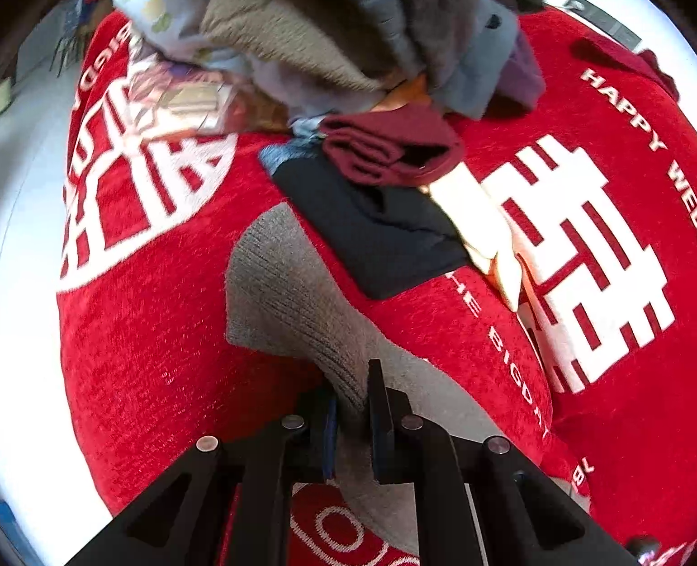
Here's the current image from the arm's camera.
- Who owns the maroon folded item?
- Can't tell from the photo.
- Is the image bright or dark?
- Bright and clearly lit.
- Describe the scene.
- A black two-fingered gripper is holding a grey knitted item over a red cloth with white characters and lettering. Several folded fabric items in dark, maroon and cream colours lie beyond it, with a pile of more clothes at the top. A pale floor is visible on the left.
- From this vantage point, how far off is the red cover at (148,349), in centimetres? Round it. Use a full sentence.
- In this image, the depth of the red cover at (148,349) is roughly 13 centimetres.
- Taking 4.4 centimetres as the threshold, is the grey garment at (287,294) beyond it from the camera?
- yes
